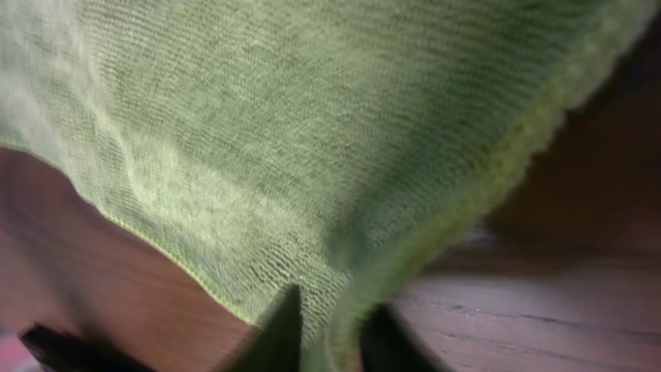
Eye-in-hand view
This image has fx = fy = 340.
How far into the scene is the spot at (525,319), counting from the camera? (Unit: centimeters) Approx. 8.3cm.
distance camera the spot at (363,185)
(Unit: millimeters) Approx. 85mm.
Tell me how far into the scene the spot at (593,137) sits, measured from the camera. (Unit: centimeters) Approx. 5.9cm.
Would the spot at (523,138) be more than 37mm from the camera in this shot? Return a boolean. True
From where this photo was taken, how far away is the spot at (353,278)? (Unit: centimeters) Approx. 10.1cm.
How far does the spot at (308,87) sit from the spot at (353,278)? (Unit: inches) Approx. 2.2in.
